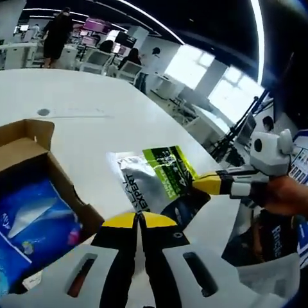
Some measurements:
From where the camera sits, does the spot at pixel (122, 42) lie nearer than the spot at pixel (66, 81)? Yes or no? No
how far the spot at pixel (66, 81) from the spot at pixel (144, 156)
Use mm. Answer in a sentence. The 3D distance between the spot at pixel (66, 81) and the spot at pixel (144, 156) comes to 659 millimeters.
Any idea how far the spot at pixel (181, 187) is from the spot at pixel (88, 224)? Use mm. Answer in a sentence. A straight line from the spot at pixel (181, 187) to the spot at pixel (88, 224) would be 135 millimeters long.
